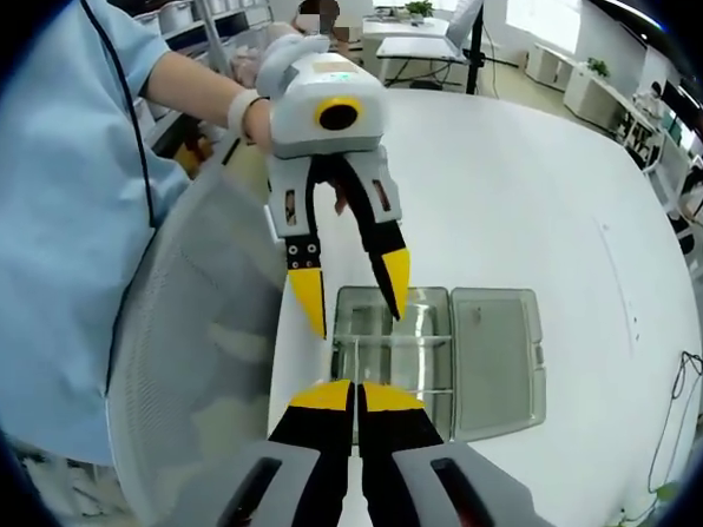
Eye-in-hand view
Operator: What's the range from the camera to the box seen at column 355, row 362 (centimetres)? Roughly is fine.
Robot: 26 centimetres.
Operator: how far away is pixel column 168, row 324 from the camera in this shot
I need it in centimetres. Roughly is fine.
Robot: 21 centimetres.
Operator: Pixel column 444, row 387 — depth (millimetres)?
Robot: 218 millimetres.
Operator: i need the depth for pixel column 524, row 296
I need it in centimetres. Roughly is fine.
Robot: 24 centimetres.
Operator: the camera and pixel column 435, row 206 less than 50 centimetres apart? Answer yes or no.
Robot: Yes.
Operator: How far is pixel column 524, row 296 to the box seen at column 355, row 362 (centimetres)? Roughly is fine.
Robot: 21 centimetres.
